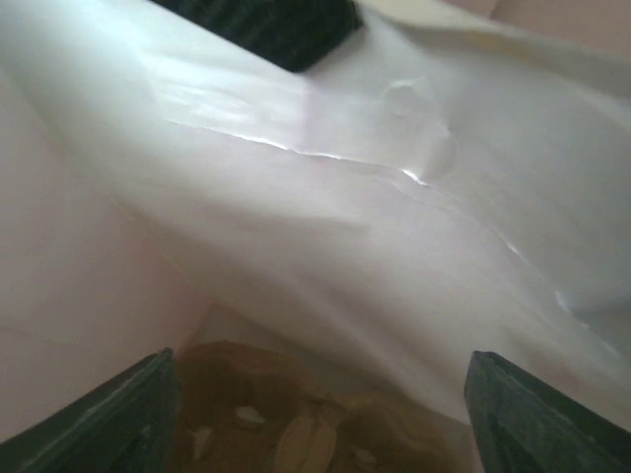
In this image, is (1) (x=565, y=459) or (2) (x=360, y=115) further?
(2) (x=360, y=115)

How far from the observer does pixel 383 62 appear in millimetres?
71

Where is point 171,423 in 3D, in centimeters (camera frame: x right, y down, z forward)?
(-3.3, 4.4, 9.0)

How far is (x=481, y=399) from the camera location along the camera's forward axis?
3.36 inches

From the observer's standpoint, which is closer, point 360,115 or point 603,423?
point 603,423

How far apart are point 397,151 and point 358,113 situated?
0.49 inches

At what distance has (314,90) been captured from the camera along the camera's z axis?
0.082m

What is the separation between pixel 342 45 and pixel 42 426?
0.264 ft

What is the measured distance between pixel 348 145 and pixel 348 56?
2.2 cm

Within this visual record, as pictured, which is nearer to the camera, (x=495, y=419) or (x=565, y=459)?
(x=565, y=459)

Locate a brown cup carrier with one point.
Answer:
(296, 424)

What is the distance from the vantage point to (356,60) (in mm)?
72

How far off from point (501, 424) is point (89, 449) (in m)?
0.075

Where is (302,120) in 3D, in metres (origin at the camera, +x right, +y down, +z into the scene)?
(-0.002, -0.027, 0.090)

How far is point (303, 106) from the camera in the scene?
8.7cm

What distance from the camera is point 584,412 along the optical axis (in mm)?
62

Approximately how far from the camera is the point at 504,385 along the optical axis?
0.245 feet

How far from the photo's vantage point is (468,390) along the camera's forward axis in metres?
0.093
